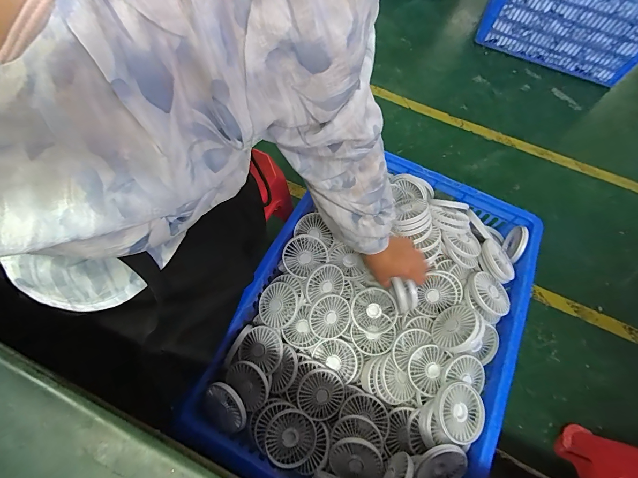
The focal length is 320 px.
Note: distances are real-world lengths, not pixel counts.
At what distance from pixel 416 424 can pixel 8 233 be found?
0.603m

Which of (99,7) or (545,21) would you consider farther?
(545,21)

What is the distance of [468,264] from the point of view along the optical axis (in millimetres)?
649

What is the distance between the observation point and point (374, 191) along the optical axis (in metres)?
0.411

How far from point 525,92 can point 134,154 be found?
167.7cm

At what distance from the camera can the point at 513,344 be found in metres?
0.571

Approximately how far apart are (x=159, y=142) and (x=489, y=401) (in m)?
0.614

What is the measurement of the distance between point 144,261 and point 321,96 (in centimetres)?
22.1

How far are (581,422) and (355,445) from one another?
73.8 cm

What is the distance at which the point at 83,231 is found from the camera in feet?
0.632

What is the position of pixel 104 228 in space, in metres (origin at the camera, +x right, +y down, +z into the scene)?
(-0.135, -0.007, 0.197)

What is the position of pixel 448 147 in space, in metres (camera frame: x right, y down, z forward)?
(0.502, -0.357, 1.250)

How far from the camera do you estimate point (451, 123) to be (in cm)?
131.3

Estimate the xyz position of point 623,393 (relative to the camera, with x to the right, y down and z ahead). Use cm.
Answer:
(84.3, 42.7, 91.5)

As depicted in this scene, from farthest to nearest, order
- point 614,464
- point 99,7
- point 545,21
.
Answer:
point 545,21 > point 614,464 > point 99,7

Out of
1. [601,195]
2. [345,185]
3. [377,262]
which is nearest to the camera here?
[345,185]

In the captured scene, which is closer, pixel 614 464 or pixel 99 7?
pixel 99 7

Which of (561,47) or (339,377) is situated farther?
(561,47)

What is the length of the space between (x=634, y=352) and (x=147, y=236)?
4.377 ft

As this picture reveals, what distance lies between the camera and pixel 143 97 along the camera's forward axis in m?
0.156

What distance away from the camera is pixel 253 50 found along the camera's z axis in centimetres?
16.6

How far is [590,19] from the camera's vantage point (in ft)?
4.204

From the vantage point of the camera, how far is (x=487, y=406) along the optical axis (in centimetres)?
53.4
